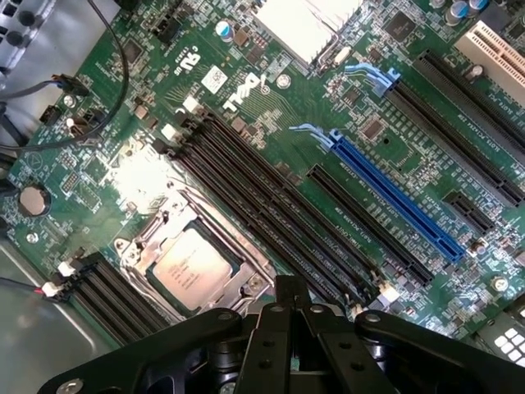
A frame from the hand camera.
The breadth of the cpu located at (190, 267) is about 1.5in.
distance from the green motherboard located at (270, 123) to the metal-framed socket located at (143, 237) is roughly 4.2in
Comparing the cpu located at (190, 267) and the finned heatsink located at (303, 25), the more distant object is the cpu.
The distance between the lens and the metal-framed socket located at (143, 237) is 8.2in.
